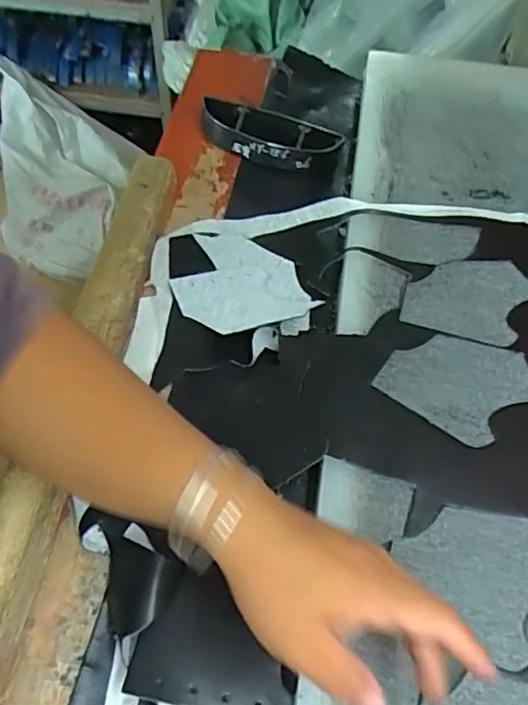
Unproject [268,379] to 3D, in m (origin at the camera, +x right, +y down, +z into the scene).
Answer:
(0.004, 0.024, 0.500)

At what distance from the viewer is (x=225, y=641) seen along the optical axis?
368 mm

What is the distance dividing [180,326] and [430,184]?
33.0 cm

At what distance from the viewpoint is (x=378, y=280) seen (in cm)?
54.9

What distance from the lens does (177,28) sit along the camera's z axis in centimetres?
147.8

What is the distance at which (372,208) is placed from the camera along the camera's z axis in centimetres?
61.3

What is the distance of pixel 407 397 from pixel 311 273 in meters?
0.17

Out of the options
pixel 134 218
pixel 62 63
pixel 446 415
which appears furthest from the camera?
pixel 62 63

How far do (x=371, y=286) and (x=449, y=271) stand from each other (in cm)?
8.7

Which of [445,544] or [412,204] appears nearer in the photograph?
[445,544]

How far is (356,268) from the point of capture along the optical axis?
559 millimetres

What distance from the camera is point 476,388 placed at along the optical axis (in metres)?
0.49

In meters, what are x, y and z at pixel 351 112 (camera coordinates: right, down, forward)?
(0.119, -0.324, 0.758)

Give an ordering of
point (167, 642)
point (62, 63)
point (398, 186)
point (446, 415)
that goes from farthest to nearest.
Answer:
point (62, 63) → point (398, 186) → point (446, 415) → point (167, 642)

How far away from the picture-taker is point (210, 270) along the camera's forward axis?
564 mm

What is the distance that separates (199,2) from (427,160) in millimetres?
893

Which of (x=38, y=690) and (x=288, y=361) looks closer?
(x=38, y=690)

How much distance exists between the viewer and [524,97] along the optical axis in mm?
735

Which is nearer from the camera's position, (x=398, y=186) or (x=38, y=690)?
(x=38, y=690)

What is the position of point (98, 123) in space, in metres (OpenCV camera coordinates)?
(-0.443, -0.612, 1.502)

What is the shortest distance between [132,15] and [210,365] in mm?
1090

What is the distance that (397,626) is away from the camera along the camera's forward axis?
0.921 feet

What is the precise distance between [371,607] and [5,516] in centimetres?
25.9
